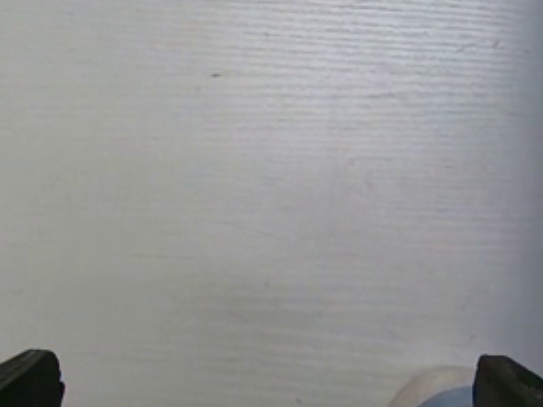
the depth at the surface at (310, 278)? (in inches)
12.0 inches
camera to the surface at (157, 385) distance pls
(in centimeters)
30.7 centimeters
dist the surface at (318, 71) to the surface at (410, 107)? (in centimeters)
3.9 centimeters
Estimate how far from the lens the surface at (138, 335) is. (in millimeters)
308 millimeters
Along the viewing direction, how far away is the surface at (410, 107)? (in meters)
0.303 meters
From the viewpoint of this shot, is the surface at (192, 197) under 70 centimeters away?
yep
